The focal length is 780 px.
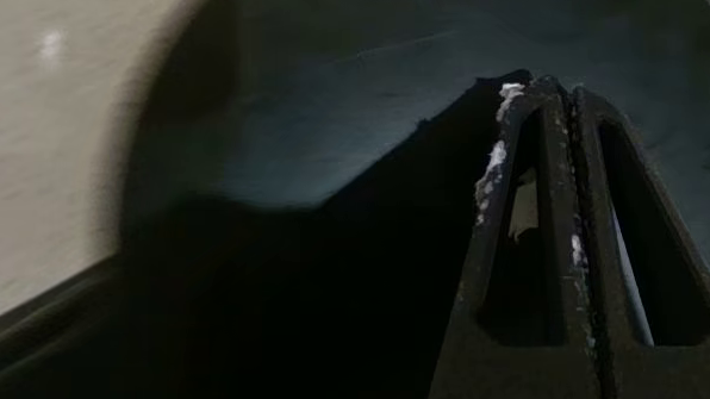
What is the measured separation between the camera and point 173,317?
12.9cm

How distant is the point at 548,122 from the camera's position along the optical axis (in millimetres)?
115

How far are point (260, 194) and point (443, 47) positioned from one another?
3.7 centimetres

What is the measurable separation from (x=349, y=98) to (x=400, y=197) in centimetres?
1.8

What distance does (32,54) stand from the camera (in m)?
0.319

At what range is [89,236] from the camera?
12.87 inches

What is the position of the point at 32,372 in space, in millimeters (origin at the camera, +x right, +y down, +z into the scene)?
(-48, 26, 131)

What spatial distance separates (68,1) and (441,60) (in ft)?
0.782

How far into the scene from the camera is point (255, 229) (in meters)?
0.127

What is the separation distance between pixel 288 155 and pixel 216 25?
0.074 feet

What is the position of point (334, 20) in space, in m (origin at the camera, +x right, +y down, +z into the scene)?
(-0.003, -0.028, 0.122)

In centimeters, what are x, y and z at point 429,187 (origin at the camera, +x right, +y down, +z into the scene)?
(1.2, -0.2, 12.6)

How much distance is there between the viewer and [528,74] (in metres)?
0.122

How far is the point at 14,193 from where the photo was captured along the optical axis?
0.323m

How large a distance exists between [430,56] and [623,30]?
0.033 metres

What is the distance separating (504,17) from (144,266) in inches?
2.68

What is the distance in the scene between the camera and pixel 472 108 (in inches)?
4.84

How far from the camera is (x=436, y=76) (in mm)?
122
